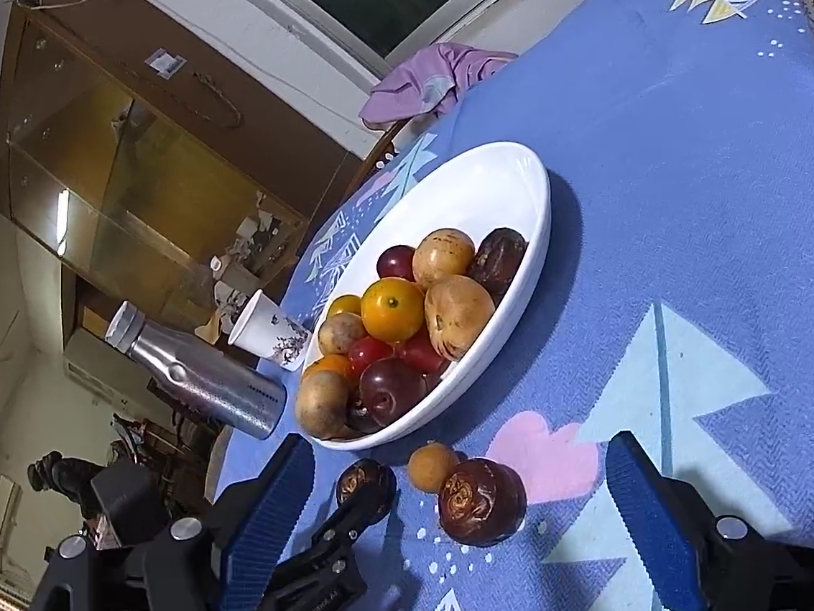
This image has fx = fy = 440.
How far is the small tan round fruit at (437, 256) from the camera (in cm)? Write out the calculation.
Actual size ≈ 3.9 cm
Endpoints: (412, 267), (472, 242)
Size in the image = √((472 - 412)² + (267 - 242)²) = 65 px
Distance = focal length · actual size / size in the image = 440 · 3.9 / 65 = 26.4 cm
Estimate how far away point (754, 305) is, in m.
0.153
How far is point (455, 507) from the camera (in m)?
0.188
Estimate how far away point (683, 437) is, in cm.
15.0
